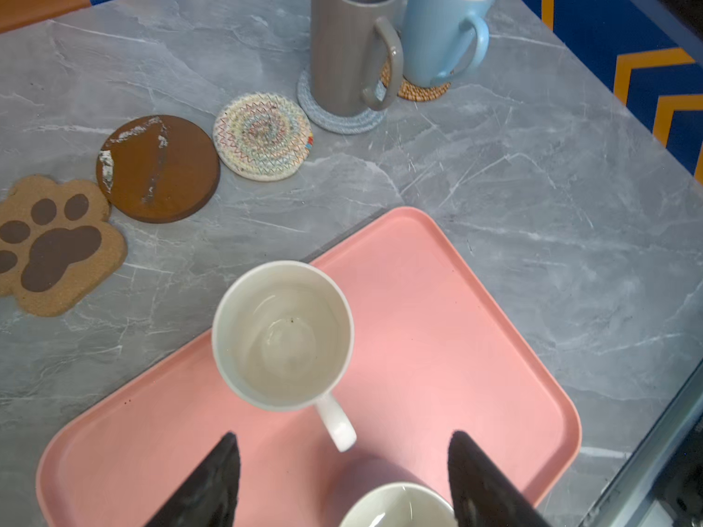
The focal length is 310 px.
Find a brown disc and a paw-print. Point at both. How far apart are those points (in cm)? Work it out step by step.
Brown disc: at (157, 159), depth ≈ 30.5 cm
Paw-print: at (48, 248), depth ≈ 27.2 cm
Difference in the image plane ≈ 11.2 cm
Depth difference = 30.5 - 27.2 = 3.3 cm
Total distance = √(difference in the image plane² + depth difference²) = √(11.2² + 3.3²) = 11.7 cm
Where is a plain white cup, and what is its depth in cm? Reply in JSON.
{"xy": [296, 294], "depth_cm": 22.7}
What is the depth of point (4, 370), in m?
0.25
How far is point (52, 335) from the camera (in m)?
0.26
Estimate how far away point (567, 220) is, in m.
0.37
